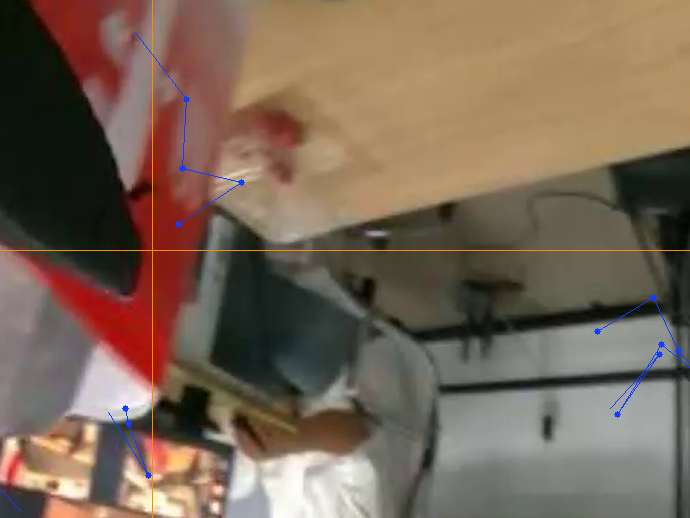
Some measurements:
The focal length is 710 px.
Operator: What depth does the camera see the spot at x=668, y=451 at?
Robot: 2.63 m
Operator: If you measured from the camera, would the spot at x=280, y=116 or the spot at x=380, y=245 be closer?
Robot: the spot at x=280, y=116
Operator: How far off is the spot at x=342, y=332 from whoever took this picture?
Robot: 2.21 m
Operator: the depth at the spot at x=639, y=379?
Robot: 2.76 m
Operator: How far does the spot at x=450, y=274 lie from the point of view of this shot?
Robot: 3.15 m
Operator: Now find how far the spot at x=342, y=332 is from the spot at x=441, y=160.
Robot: 1.48 m
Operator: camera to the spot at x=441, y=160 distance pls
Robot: 0.75 m
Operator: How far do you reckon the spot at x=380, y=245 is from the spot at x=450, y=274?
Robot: 0.40 m
